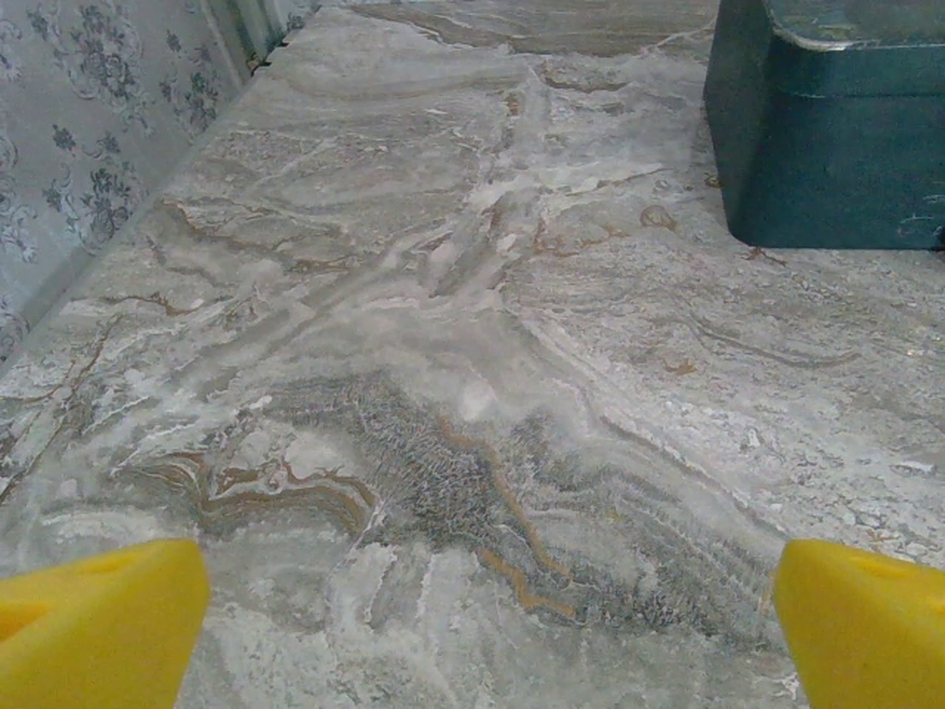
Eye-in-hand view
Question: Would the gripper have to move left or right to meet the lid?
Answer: Right

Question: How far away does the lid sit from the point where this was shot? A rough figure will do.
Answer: About 0.16 metres

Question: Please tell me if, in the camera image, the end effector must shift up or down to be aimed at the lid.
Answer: Up

